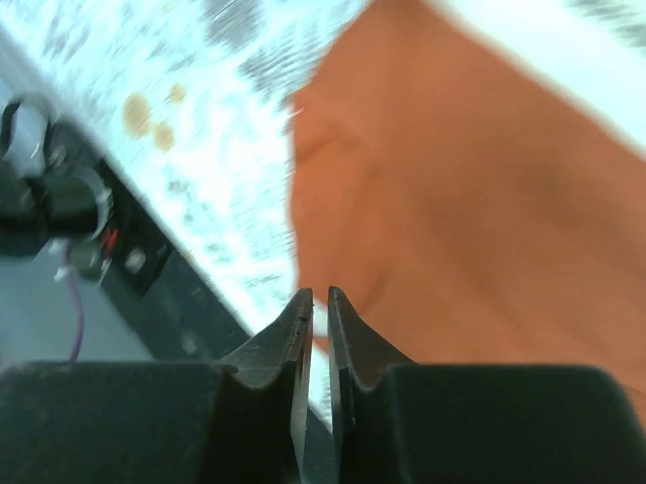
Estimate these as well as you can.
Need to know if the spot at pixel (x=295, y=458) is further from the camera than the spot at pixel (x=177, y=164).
no
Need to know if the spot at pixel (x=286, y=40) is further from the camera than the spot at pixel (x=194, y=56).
no
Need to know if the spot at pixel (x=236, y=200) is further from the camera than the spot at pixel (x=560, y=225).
yes
